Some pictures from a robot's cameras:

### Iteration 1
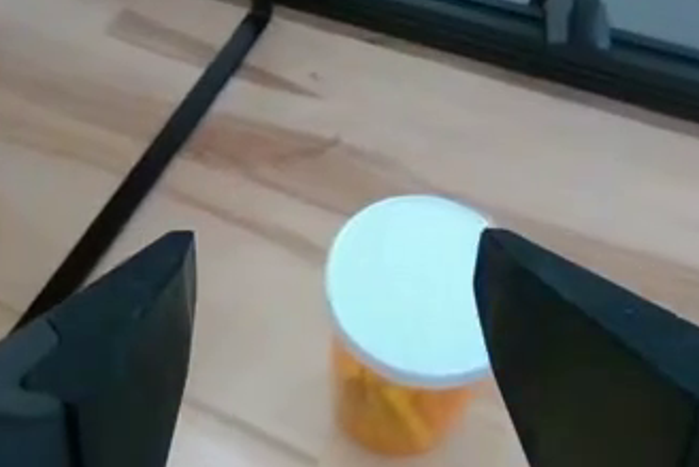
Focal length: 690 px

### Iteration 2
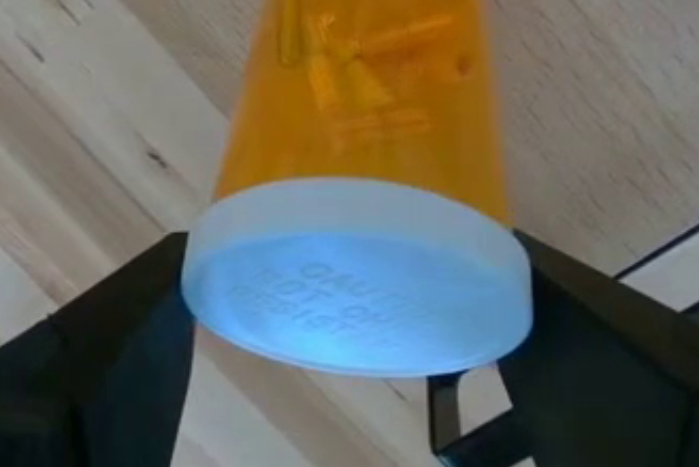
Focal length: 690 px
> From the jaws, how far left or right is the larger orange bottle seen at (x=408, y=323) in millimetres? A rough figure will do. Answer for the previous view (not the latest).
Right: 19 mm.
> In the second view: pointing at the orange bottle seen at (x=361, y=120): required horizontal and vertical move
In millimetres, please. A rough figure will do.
Right: 0 mm, up: 28 mm.
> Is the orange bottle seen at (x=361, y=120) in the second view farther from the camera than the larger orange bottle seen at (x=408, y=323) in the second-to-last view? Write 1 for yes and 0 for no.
0
